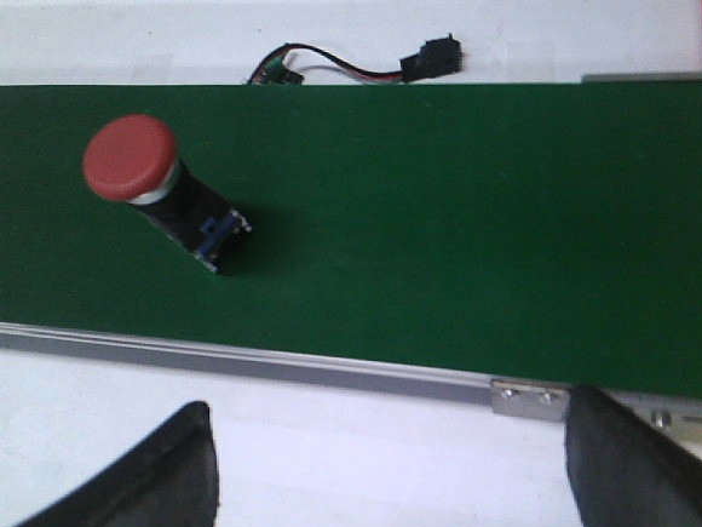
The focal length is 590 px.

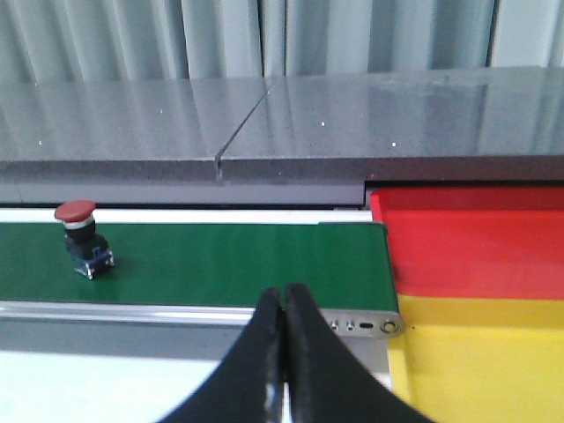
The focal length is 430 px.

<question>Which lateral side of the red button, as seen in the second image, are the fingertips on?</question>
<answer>right</answer>
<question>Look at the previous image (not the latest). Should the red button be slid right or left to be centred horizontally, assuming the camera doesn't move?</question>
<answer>right</answer>
